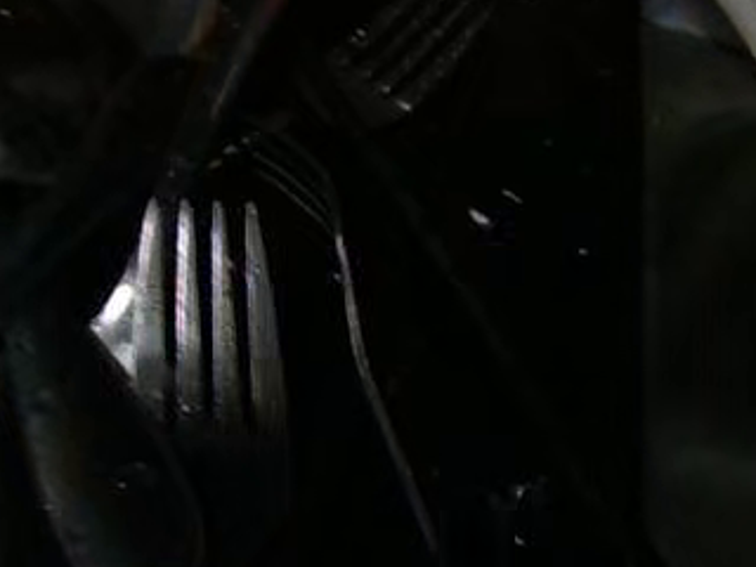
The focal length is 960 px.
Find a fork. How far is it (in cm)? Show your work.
Position in the image: (395, 60)
Endpoints: (381, 11), (442, 81)
Apparent size = √((442 − 381)² + (81 − 11)²) = 93 px
True size ≈ 2.2 cm
Distance from the camera = focal length × true size ÷ apparent size = 960 × 2.2 ÷ 93 = 22.7 cm
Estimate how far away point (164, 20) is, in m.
0.199
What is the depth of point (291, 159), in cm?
18.4
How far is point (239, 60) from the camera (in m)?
0.192
